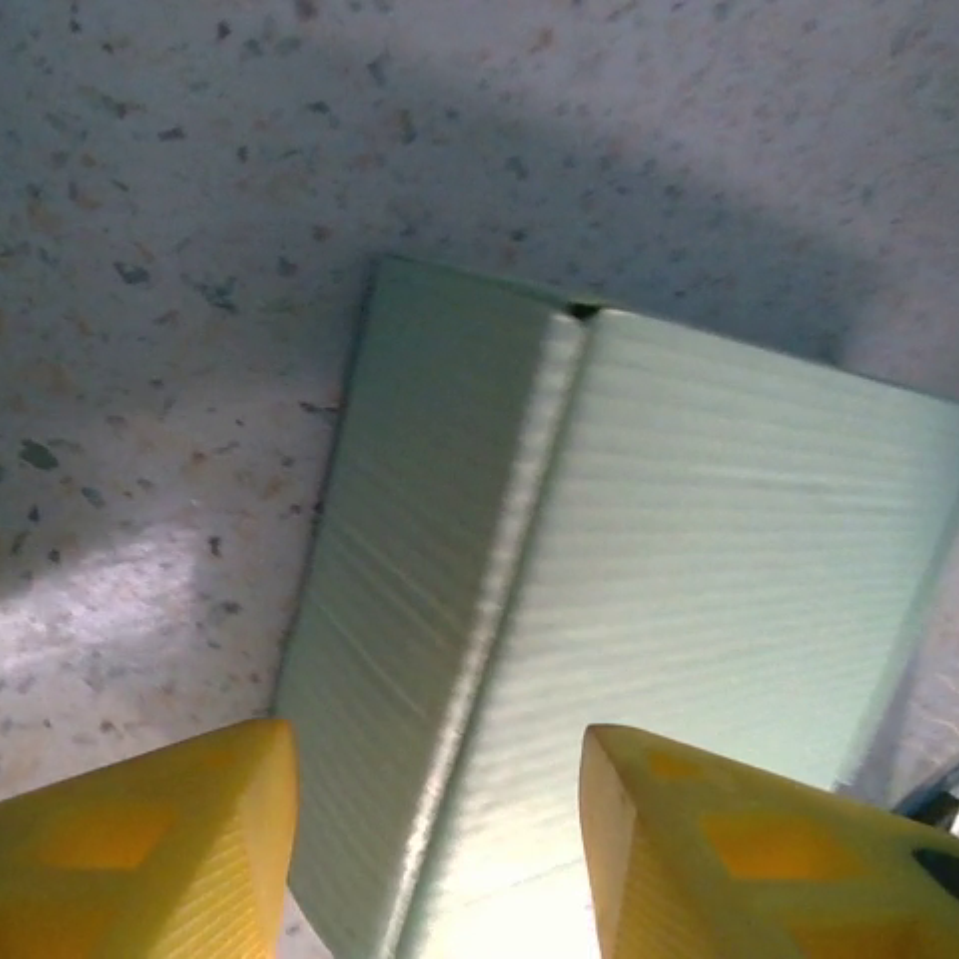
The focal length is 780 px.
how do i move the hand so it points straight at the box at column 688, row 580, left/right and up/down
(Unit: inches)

right by 1.5, up by 0.2

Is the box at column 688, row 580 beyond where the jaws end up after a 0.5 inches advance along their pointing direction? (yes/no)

yes

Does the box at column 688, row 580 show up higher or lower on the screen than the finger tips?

higher

